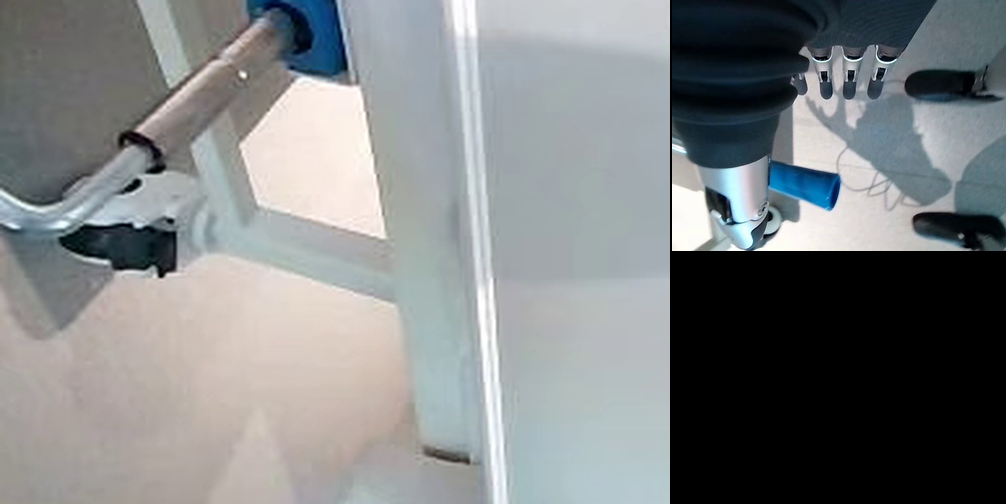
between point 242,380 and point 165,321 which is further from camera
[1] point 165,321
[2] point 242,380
[2] point 242,380
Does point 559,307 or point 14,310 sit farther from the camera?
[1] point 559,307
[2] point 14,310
[2] point 14,310
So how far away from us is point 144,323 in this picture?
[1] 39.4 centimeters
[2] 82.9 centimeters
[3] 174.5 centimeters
[2] 82.9 centimeters
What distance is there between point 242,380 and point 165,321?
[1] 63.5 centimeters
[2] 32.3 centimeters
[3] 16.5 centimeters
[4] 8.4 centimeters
[3] 16.5 centimeters
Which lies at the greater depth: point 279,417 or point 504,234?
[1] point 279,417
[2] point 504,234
[1] point 279,417
